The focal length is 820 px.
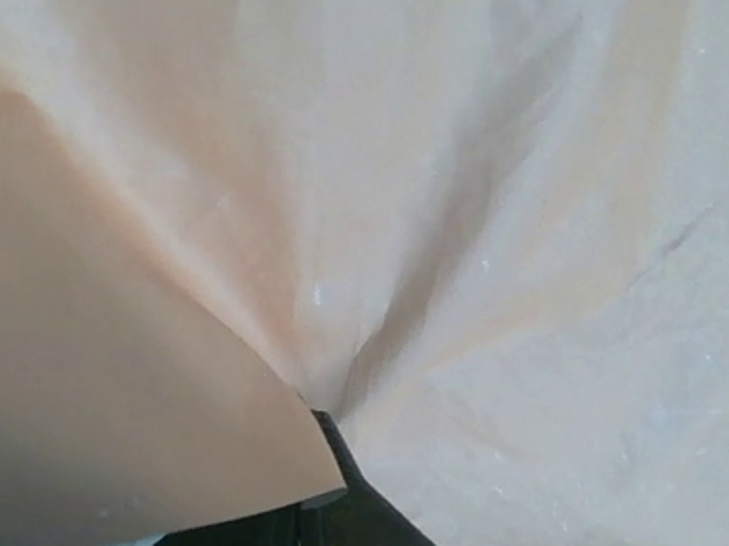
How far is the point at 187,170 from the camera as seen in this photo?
12.6 centimetres

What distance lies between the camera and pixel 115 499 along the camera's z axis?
0.429 feet

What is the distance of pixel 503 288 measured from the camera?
17.6 centimetres

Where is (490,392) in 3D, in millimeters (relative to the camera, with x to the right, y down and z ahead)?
(28, 27, 183)

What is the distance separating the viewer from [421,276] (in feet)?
0.523

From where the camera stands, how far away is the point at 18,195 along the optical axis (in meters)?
0.111

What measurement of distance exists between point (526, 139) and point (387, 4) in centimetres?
4.5

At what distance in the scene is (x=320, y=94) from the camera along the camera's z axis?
13.7 cm

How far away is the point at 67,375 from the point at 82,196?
27 millimetres

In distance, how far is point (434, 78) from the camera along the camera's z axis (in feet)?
0.497

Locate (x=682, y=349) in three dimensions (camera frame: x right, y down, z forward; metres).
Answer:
(0.089, 0.022, 0.233)

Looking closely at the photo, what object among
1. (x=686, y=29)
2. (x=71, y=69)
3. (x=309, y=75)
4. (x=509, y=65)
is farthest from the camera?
(x=686, y=29)

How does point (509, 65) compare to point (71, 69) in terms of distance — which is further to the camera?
point (509, 65)

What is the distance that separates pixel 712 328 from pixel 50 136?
19.7cm

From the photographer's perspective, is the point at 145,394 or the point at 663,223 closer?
the point at 145,394

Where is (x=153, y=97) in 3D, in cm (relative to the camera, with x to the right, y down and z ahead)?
(-3.1, -2.6, 12.1)

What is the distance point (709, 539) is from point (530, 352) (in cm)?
14.7

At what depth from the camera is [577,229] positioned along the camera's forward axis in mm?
188

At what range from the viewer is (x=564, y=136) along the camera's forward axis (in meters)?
0.178

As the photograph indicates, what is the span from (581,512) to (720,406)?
0.226 ft

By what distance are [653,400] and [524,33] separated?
11.7 centimetres

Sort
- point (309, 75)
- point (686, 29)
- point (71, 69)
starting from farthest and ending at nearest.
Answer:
1. point (686, 29)
2. point (309, 75)
3. point (71, 69)

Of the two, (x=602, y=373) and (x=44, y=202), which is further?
(x=602, y=373)
